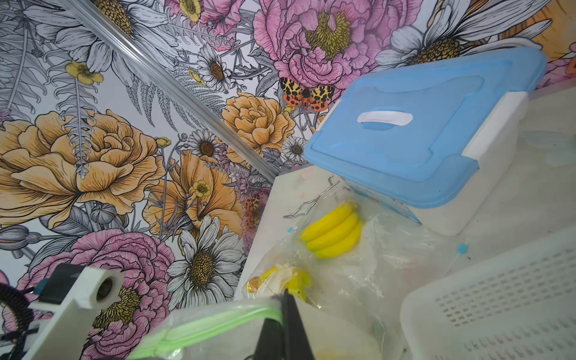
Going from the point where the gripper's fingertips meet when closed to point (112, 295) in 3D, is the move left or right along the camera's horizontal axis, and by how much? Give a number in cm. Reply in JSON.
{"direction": "left", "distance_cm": 17.9}

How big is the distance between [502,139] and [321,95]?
413 millimetres

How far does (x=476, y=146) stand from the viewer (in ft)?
0.810

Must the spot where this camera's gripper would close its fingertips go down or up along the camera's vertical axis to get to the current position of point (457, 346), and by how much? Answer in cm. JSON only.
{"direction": "down", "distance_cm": 16.3}

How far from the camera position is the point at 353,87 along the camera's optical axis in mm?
497

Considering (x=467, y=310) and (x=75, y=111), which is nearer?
(x=467, y=310)

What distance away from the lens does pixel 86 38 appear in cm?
54.8

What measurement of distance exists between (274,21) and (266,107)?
0.228 m

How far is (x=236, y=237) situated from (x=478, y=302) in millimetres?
657

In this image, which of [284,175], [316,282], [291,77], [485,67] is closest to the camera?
[485,67]

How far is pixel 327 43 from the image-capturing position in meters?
0.473

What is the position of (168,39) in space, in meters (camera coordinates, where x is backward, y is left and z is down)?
(-0.568, 0.324, -0.391)

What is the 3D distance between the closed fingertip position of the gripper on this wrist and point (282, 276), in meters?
0.405

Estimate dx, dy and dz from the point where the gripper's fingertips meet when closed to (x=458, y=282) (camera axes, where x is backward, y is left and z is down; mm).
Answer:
(-181, -241, 70)

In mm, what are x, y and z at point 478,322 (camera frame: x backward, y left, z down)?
(-289, -281, 179)

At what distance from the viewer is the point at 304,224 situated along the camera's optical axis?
2.029ft

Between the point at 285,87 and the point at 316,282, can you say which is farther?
the point at 285,87

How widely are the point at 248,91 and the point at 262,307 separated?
0.646 m

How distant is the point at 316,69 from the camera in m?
0.526

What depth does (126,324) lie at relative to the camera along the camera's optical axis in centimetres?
51.4

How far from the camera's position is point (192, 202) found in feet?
2.197

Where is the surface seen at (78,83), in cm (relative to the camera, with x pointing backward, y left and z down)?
(-52.1, 52.8, -25.4)

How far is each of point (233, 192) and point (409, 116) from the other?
24.08 inches

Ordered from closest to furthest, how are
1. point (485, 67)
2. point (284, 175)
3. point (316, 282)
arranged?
point (485, 67) < point (316, 282) < point (284, 175)

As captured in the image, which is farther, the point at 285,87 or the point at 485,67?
the point at 285,87

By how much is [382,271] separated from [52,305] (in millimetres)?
470

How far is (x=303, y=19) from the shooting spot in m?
0.450
